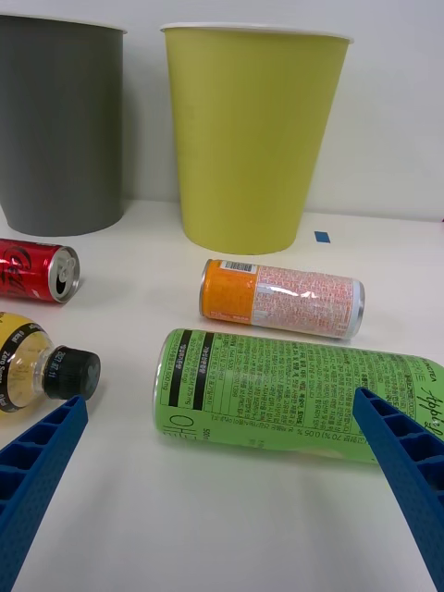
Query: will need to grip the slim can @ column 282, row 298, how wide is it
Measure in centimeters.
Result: Looks like 5.1cm.
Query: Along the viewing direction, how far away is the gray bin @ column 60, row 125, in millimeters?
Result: I'd estimate 389mm.
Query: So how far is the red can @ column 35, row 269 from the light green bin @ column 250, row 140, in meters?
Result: Close to 0.240m.
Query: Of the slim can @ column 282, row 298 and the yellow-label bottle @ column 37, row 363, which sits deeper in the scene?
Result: The slim can is further away.
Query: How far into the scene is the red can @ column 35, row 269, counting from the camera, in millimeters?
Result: Approximately 311mm.
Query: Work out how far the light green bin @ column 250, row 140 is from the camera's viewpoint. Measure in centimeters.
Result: About 36.7cm.
